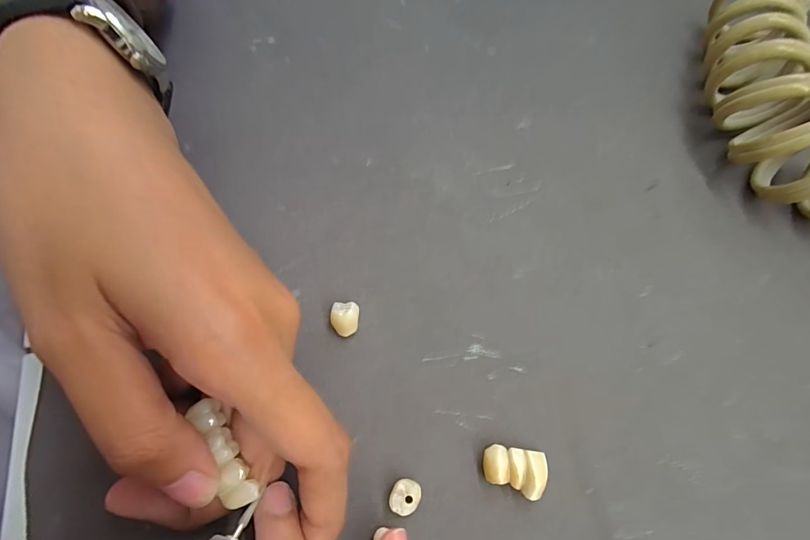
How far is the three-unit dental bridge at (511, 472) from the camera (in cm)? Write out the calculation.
Edges: (482, 466), (548, 478)
Physical size ≈ 2.2 cm
Size in the image = √((548 - 482)² + (478 - 466)²) = 67 px
Focal length ≈ 390 px
Depth = focal length · physical size / size in the image = 390 · 2.2 / 67 = 12.8 cm
